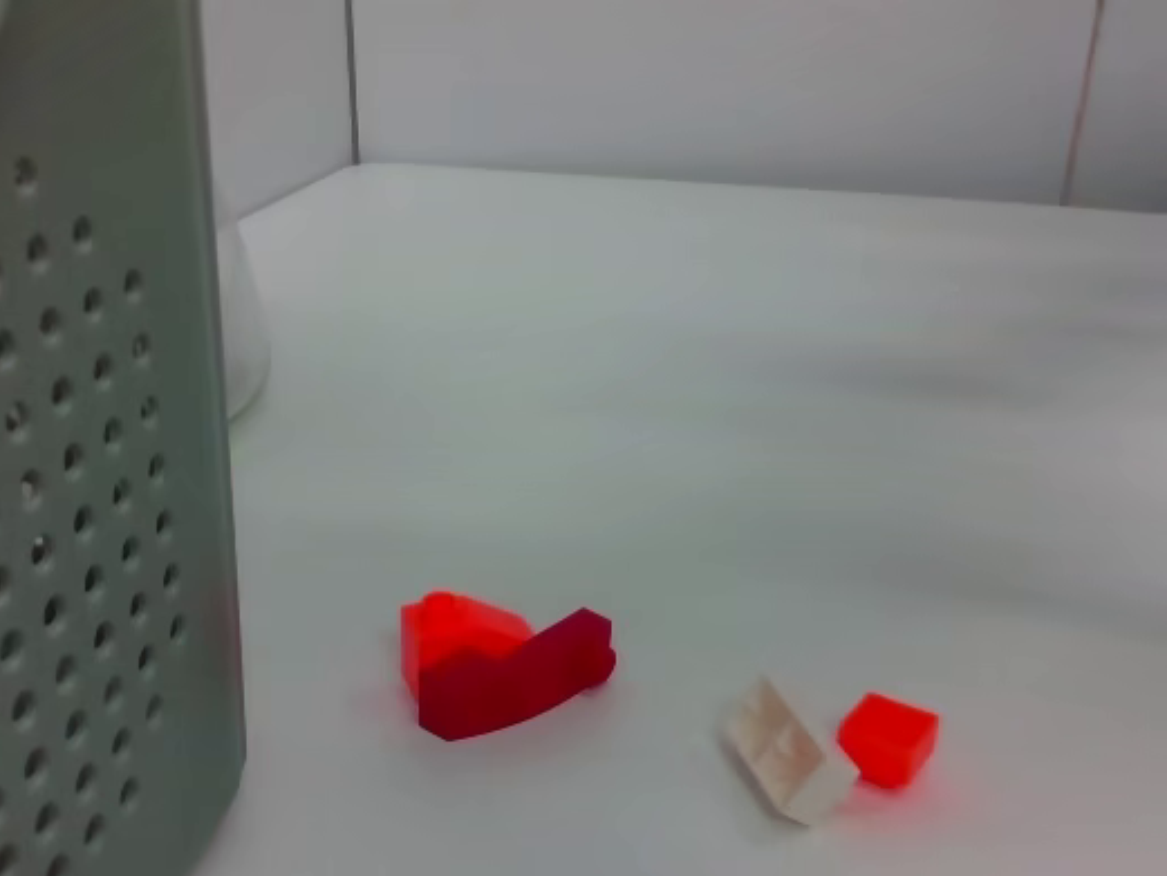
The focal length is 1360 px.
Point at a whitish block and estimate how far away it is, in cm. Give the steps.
Position in the image: (800, 771)
Opposite edges: (758, 783), (810, 730)
Span in pixels = √((810 - 758)² + (783 - 730)²) = 74 px
True span ≈ 1.5 cm
Depth = focal length × true span / span in pixels = 1360 × 1.5 / 74 = 27.6 cm
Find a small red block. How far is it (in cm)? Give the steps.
Position in the image: (890, 738)
Opposite edges: (867, 777), (904, 703)
Span in pixels = √((904 - 867)² + (777 - 703)²) = 83 px
True span ≈ 1.8 cm
Depth = focal length × true span / span in pixels = 1360 × 1.8 / 83 = 29.5 cm
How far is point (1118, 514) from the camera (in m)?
0.39
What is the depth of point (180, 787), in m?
0.25
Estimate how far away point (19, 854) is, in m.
0.20
